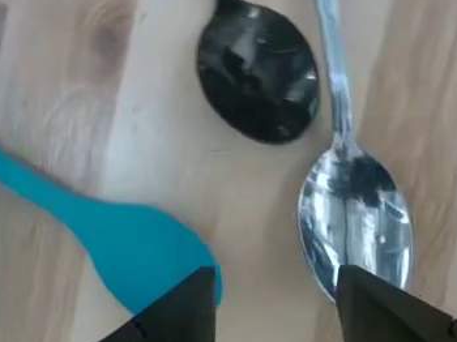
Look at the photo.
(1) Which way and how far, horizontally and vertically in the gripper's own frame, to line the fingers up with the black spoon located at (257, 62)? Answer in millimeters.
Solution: left: 6 millimeters, up: 54 millimeters
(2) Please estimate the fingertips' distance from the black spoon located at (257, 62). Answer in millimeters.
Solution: 68 millimeters
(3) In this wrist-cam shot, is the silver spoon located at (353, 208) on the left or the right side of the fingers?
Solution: right
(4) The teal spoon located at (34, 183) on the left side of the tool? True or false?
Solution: true
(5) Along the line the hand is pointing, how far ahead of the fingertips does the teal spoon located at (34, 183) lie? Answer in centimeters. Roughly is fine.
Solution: 4 centimeters
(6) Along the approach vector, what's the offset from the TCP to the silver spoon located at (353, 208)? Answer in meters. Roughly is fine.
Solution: 0.03 meters
